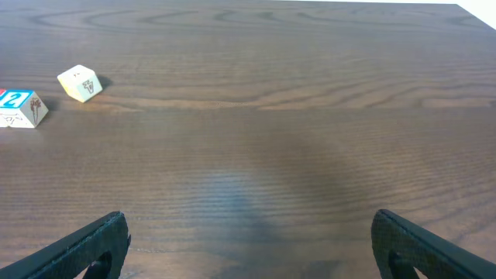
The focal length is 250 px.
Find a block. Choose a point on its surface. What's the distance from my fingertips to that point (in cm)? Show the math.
Where the fingertips would meet: at (245, 230), depth: about 9.5 cm
Block: at (78, 80), depth: about 29.5 cm
Ahead = object depth - fingertip depth = 29.5 - 9.5 = 20.0 cm
Right of the fingertips: about -19.7 cm
Down from the fingertips: about -10.4 cm
Distance = sqrt(ahead^2 + right^2 + down^2) = sqrt(20.0^2 + (-19.7)^2 + (-10.4)^2) = 29.9 cm
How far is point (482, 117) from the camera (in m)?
0.33
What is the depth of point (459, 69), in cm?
39.9
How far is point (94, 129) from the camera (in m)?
0.28
